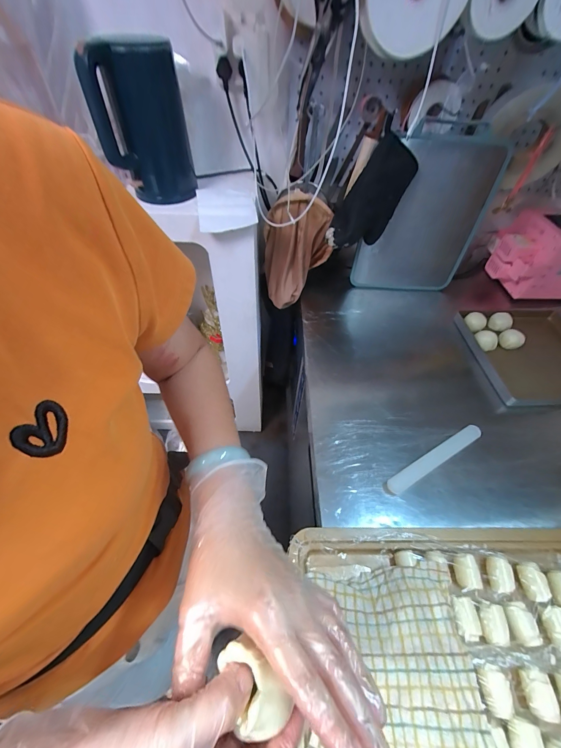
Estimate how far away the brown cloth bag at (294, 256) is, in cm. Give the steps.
Endpoints: (295, 189), (293, 304)
Actual span ≈ 29.9 cm
Span in pixels = sqrt((295 - 293)^2 + (304 - 189)^2) = 115 px
Focal length ≈ 300 px
Distance from the camera = focal length * actual span / span in pixels = 300 * 29.9 / 115 = 78.0 cm
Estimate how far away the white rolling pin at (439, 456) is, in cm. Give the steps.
Endpoints: (388, 491), (478, 427)
Actual span ≈ 20.0 cm
Span in pixels = sqrt((478 - 388)^2 + (491 - 427)^2) = 110 px
Distance from the camera = focal length * actual span / span in pixels = 300 * 20.0 / 110 = 54.5 cm
